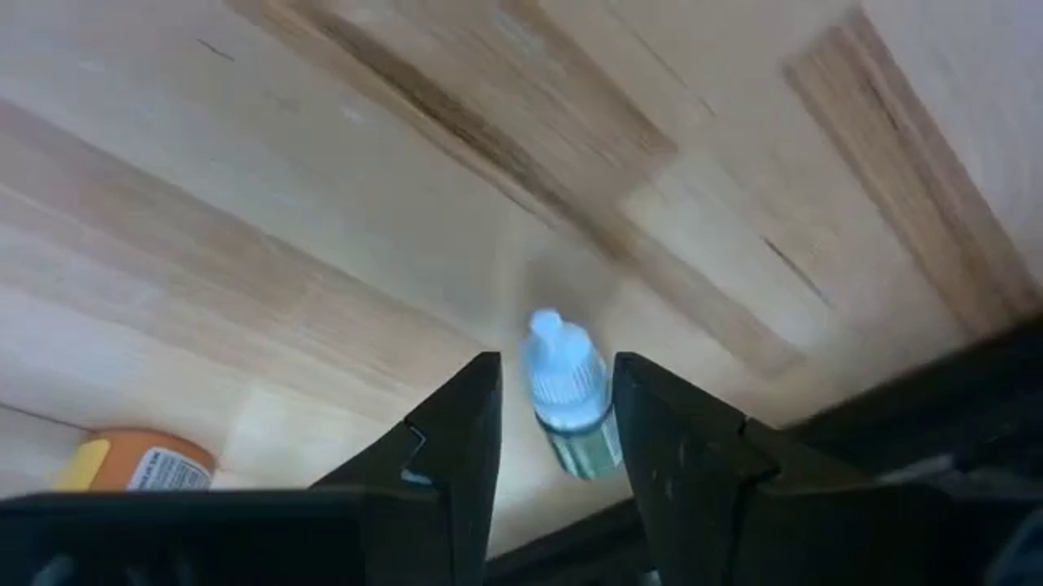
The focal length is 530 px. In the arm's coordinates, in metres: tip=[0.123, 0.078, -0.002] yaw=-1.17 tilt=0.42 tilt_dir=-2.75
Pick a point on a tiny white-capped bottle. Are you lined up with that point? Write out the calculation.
Tiny white-capped bottle: pixel (567, 399)
Going straight down, the gripper lands at: (569, 374)
Error right in the image ≈ -0.001 m
Error up in the image ≈ -0.004 m
Image right, in the arm's axes = (cos(yaw), sin(yaw)) = (cos(-1.17), sin(-1.17)) = (0.390, -0.921)
Image up, in the arm's axes = (-sin(yaw), cos(yaw)) = (0.921, 0.390)
Move = error right × image right + error up × image up = -0.001 × (0.390, -0.921) + (-0.004) × (0.921, 0.390) = (-0.004, -0.001) m
Goal = tip + move = (0.123, 0.078) + (-0.004, -0.001) = (0.119, 0.077) m
Length of the move = √((-0.004)² + (-0.001)²) = 0.004 m
Lined up (within 0.02 m)? 0.004 < 0.02, so yes
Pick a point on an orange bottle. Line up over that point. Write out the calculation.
Orange bottle: pixel (140, 459)
Going straight down, the gripper lands at: (569, 374)
Error right in the image ≈ -0.109 m
Error up in the image ≈ -0.036 m
Image right, in the arm's axes = (cos(yaw), sin(yaw)) = (cos(-1.17), sin(-1.17)) = (0.390, -0.921)
Image up, in the arm's axes = (-sin(yaw), cos(yaw)) = (0.921, 0.390)
Move = error right × image right + error up × image up = -0.109 × (0.390, -0.921) + (-0.036) × (0.921, 0.390) = (-0.076, 0.086) m
Goal = tip + move = (0.123, 0.078) + (-0.076, 0.086) = (0.047, 0.164) m
Length of the move = √((-0.076)² + 0.086²) = 0.115 m
Lined up before the move (within 0.02 m)? 0.115 ≥ 0.02, so no
